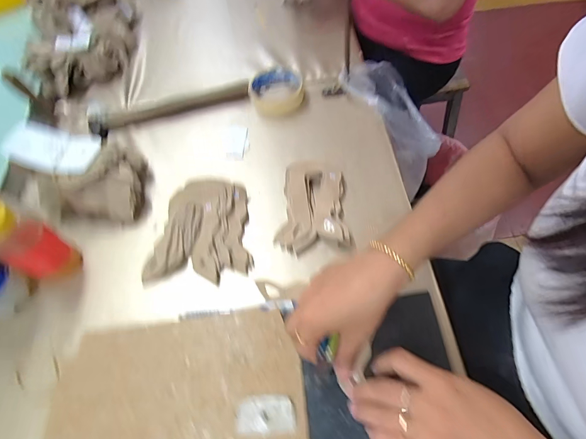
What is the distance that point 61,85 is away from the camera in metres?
0.617

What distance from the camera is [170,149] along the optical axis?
1.883 ft

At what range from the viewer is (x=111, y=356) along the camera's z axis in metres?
0.382

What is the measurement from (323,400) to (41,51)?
0.698 meters

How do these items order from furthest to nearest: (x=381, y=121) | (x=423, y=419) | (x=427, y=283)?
1. (x=381, y=121)
2. (x=427, y=283)
3. (x=423, y=419)

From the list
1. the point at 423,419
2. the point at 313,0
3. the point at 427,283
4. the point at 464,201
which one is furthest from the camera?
the point at 313,0

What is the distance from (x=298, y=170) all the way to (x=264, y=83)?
0.209 meters

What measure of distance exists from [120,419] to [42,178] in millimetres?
299

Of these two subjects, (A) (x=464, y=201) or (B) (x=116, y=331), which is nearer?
(A) (x=464, y=201)

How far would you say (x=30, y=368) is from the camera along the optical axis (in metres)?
0.408

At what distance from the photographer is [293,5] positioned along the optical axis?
28.54 inches

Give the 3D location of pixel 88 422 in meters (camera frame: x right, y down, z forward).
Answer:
(-0.188, 0.189, 0.350)

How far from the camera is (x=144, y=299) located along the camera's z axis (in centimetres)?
43.1

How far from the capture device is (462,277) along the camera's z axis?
1.548 ft

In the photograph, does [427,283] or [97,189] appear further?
[97,189]

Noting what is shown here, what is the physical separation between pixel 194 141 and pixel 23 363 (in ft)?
1.137

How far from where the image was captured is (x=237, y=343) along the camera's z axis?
1.208 feet

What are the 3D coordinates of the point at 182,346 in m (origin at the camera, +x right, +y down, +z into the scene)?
(-0.110, 0.129, 0.375)

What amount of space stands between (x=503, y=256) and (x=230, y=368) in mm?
382

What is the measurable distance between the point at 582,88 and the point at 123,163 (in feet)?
1.623

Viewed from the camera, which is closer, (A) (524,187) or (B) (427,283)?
(A) (524,187)

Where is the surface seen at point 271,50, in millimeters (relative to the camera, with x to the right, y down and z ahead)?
(-44, -369, 785)

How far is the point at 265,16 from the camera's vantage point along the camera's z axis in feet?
2.458
